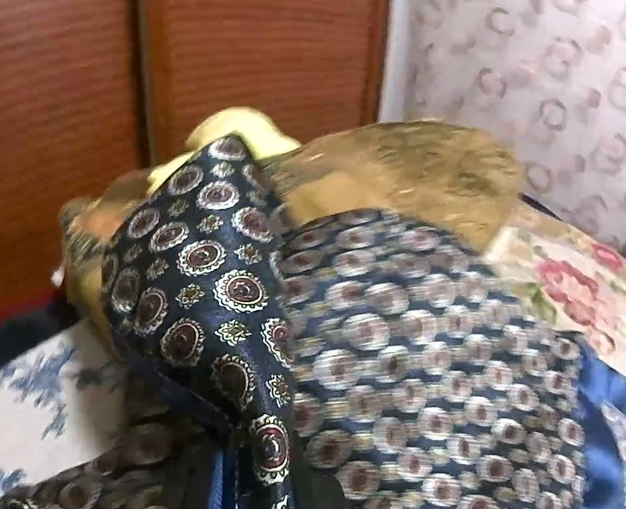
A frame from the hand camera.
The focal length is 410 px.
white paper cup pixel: white paper cup not found
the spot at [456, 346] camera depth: 181 mm
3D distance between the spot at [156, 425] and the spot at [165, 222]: 76 mm
